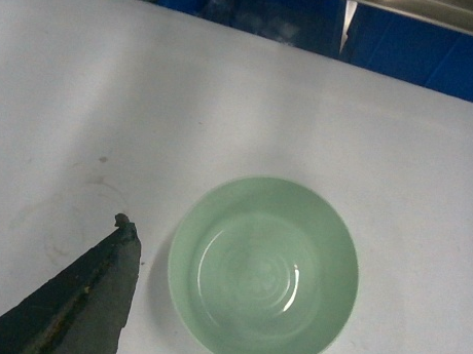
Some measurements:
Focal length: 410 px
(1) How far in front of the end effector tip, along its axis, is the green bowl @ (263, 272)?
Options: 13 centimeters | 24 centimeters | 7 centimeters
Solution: 13 centimeters
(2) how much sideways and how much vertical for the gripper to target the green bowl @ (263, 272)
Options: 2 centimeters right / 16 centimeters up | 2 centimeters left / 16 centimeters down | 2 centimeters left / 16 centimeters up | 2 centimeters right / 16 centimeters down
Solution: 2 centimeters left / 16 centimeters down
